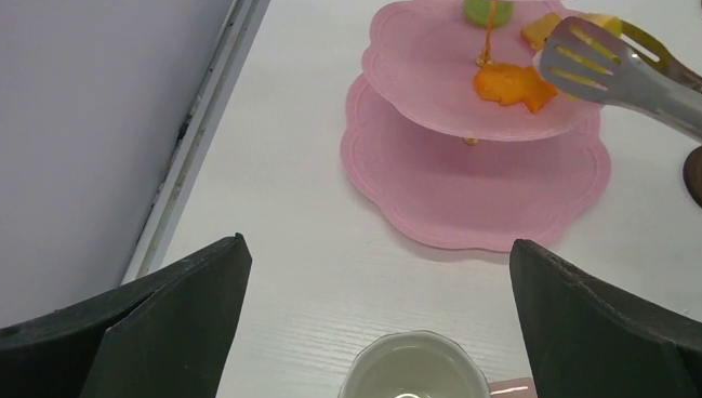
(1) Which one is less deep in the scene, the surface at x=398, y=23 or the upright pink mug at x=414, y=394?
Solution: upright pink mug at x=414, y=394
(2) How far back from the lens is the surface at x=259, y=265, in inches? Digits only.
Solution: 16.6
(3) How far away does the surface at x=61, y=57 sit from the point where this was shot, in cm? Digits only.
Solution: 37.1
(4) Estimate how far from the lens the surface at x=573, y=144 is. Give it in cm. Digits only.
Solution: 44.3
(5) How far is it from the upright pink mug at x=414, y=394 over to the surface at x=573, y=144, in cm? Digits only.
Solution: 29.5
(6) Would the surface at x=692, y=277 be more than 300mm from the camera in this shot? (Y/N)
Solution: Y
